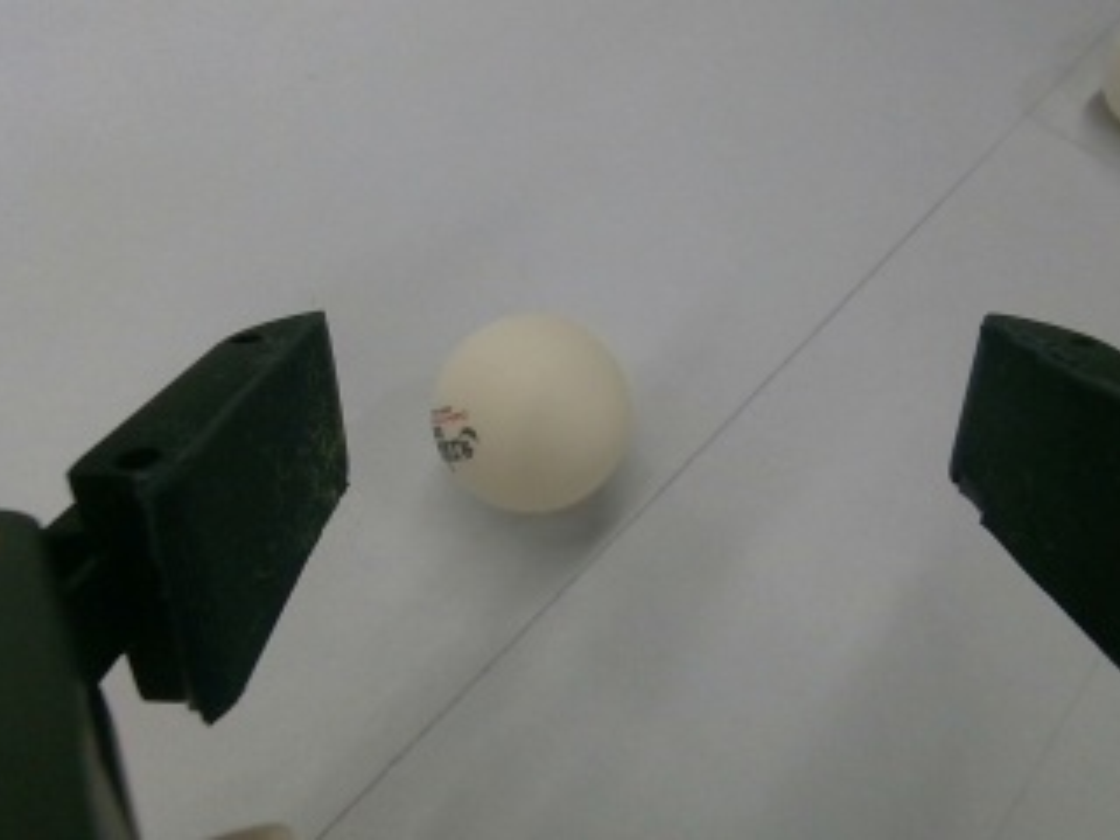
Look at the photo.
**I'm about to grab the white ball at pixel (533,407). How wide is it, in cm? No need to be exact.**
4 cm

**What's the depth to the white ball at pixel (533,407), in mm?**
138 mm

